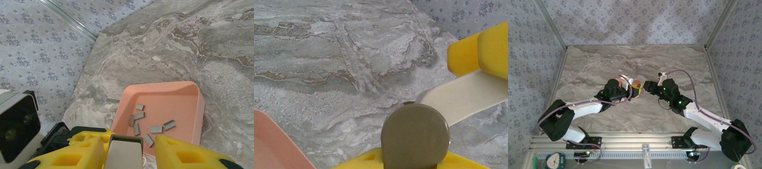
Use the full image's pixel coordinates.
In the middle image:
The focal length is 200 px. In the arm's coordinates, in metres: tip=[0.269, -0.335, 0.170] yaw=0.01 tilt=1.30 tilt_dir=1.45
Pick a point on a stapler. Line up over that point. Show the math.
Stapler: pixel (414, 134)
Going straight down, the gripper lands at: (409, 161)
Gap right in the image ≈ -0.009 m (measured parallel to the ground, though from here the point appears right of the landing spot)
Gap up in the image ≈ -0.003 m
Image right, in the arm's axes = (cos(yaw), sin(yaw)) = (cos(0.01), sin(0.01)) = (1.000, 0.010)
Image up, in the arm's axes = (-sin(yaw), cos(yaw)) = (-0.010, 1.000)
Move = gap right × image right + gap up × image up = -0.009 × (1.000, 0.010) + (-0.003) × (-0.010, 1.000) = (-0.009, -0.003) m
Goal = tip + move = (0.269, -0.335) + (-0.009, -0.003) = (0.260, -0.338) m
Length of the move = √((-0.009)² + (-0.003)²) = 0.009 m
Lined up before the move (within 0.02 m)? 0.009 < 0.02, so yes
